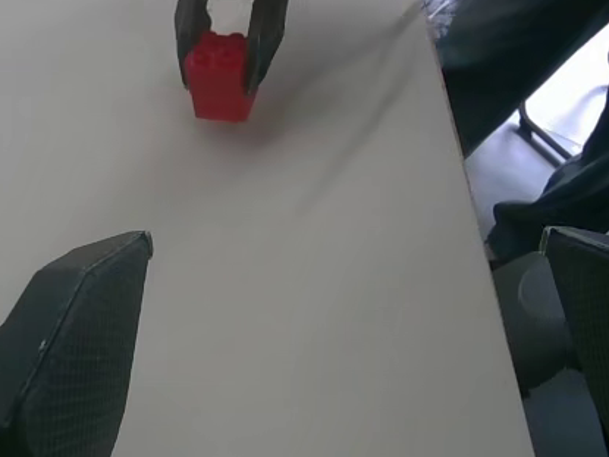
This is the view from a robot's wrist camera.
Which object, pixel <190, 127> or pixel <587, 337>, has more distance to the camera?
Options: pixel <587, 337> | pixel <190, 127>
-> pixel <190, 127>
Which object, pixel <81, 328> or pixel <559, 235>, has more distance to the camera?
Options: pixel <81, 328> | pixel <559, 235>
-> pixel <559, 235>
Which object, pixel <438, 240> or pixel <502, 384>, has more distance to the camera?
Options: pixel <502, 384> | pixel <438, 240>
-> pixel <438, 240>
